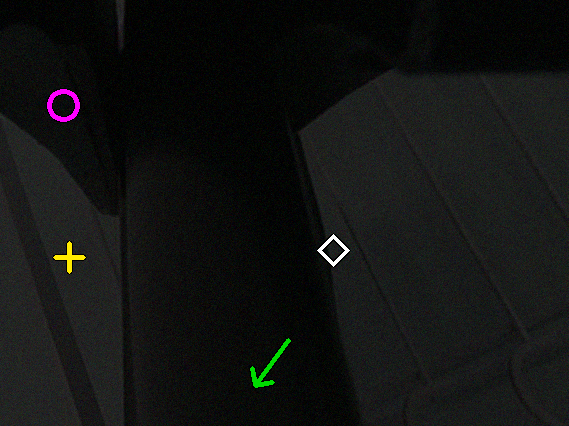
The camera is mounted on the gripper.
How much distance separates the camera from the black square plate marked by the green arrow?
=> Approximately 6.3 centimeters.
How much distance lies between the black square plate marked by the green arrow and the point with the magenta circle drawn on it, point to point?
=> Approximately 4.5 centimeters.
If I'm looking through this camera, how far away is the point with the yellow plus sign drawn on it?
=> Approximately 35.4 centimeters.
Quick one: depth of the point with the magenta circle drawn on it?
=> Approximately 8.9 centimeters.
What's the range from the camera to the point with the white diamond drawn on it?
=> Approximately 29.1 centimeters.
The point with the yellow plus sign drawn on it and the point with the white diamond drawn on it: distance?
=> Approximately 13.8 centimeters.
